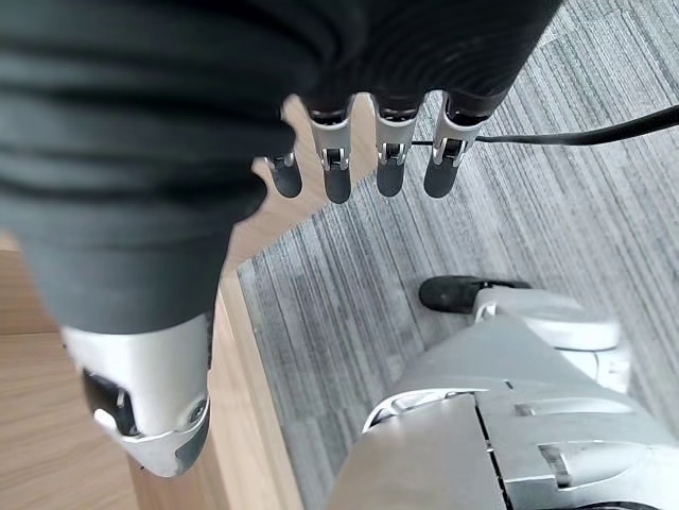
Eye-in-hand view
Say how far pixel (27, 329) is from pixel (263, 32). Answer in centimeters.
79.1 cm

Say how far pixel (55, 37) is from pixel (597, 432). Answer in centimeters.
13.7 cm

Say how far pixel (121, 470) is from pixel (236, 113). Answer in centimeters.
88.7 cm

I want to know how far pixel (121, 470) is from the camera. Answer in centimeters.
70.8 cm

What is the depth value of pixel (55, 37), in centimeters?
3.7 cm

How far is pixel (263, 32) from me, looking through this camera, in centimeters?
4.6 cm

